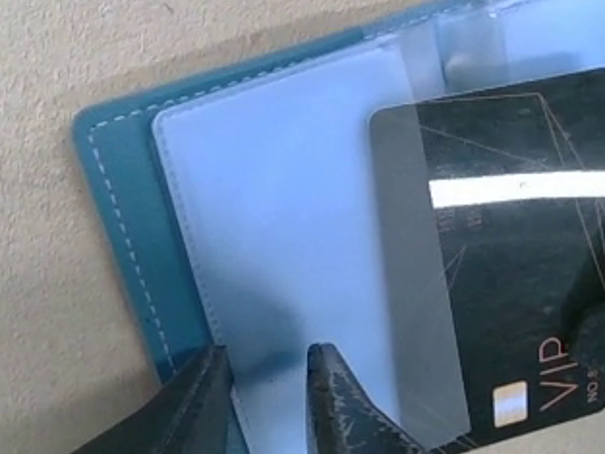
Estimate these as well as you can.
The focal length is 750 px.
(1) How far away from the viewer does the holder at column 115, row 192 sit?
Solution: Around 138 mm
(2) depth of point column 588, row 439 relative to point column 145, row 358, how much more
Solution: Around 57 mm
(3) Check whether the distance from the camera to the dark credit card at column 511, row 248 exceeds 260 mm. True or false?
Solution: False
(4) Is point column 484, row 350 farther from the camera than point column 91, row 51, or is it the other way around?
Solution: Point column 484, row 350
